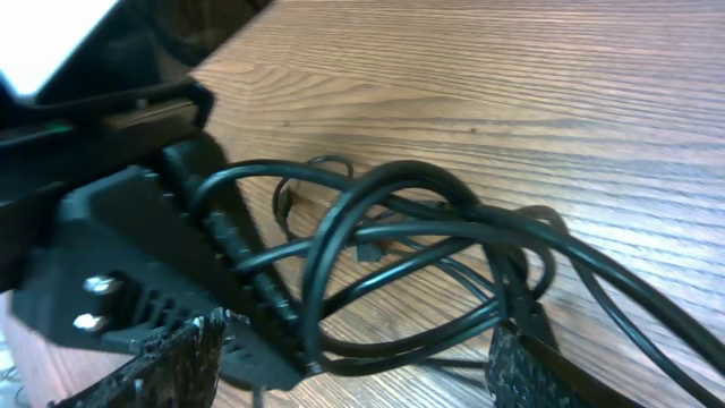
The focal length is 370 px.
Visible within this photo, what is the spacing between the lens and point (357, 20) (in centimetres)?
38.2

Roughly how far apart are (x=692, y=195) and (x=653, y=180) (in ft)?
0.064

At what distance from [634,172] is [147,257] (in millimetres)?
260

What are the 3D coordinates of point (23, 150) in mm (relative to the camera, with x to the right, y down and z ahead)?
(-75, -12, 82)

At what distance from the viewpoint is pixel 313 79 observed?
0.393 metres

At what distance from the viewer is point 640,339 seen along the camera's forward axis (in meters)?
0.201

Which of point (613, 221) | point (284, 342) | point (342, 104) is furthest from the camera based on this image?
point (342, 104)

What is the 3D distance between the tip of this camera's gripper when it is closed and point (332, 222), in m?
0.030

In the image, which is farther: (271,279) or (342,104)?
(342,104)

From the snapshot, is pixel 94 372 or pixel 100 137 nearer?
pixel 100 137

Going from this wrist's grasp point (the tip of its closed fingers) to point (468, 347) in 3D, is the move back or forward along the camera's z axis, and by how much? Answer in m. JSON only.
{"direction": "forward", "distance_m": 0.151}

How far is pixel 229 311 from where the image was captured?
0.098 meters

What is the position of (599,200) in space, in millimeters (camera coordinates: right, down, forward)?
(151, -2, 228)

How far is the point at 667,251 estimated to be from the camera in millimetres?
205

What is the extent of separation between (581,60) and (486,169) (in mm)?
99

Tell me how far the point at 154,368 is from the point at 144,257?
3.2cm

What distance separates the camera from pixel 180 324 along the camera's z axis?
0.108m

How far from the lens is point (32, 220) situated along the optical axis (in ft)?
0.261

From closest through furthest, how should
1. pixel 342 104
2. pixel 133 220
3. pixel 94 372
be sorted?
pixel 133 220
pixel 342 104
pixel 94 372

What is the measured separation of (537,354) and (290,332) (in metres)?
0.070

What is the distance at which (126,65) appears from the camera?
7.9 centimetres

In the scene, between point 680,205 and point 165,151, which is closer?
point 165,151

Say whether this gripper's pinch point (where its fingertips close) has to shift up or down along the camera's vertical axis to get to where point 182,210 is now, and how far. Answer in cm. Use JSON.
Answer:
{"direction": "up", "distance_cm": 3.3}

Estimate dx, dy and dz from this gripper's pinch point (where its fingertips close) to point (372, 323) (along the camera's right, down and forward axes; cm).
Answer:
(1.0, 5.9, 19.1)

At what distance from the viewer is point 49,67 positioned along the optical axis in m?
0.062

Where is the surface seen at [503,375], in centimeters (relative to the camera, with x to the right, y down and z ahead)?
(3.4, 4.0, 8.5)

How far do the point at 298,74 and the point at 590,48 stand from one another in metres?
0.278
